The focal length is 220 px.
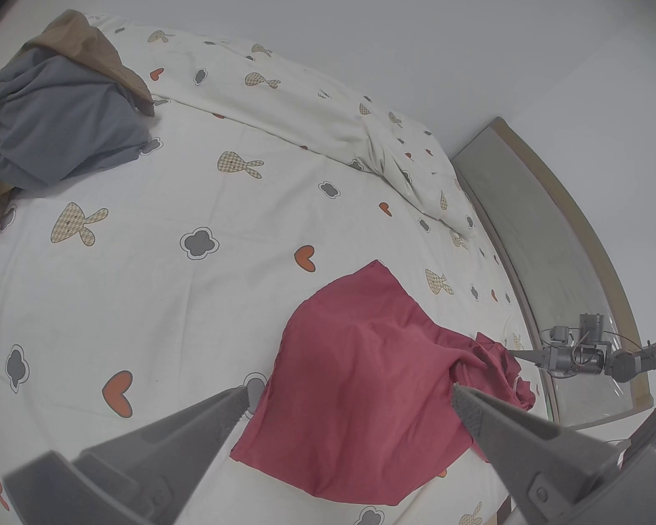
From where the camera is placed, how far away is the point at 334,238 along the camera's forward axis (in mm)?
362

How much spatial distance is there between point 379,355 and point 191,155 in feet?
1.371

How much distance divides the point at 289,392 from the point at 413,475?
0.157 meters

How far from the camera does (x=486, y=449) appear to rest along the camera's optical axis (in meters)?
0.048

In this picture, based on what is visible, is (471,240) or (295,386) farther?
(471,240)

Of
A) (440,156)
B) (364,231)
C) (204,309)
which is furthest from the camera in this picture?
(440,156)

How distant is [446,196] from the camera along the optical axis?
60.5cm

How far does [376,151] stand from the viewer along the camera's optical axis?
504 millimetres

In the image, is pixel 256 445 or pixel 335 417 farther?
pixel 335 417

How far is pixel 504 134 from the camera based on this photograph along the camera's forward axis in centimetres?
83.3

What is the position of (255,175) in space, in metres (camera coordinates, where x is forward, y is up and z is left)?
(0.358, 0.150, 0.126)

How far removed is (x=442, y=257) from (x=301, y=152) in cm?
42.5

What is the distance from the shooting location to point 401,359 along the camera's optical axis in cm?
22.2

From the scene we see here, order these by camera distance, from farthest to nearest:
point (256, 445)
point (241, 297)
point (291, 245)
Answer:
point (291, 245) → point (241, 297) → point (256, 445)

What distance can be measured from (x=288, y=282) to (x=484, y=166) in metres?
1.210

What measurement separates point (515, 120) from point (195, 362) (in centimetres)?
168.8

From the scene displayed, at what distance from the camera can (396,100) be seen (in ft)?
2.766

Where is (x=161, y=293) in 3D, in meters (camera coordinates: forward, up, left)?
(0.204, -0.030, 0.182)

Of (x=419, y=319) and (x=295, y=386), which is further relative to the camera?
(x=419, y=319)

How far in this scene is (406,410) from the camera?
0.573ft

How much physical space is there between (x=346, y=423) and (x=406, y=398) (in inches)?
2.64

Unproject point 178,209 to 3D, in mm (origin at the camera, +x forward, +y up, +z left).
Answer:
(262, 74, 202)

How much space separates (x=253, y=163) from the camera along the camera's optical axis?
0.373m
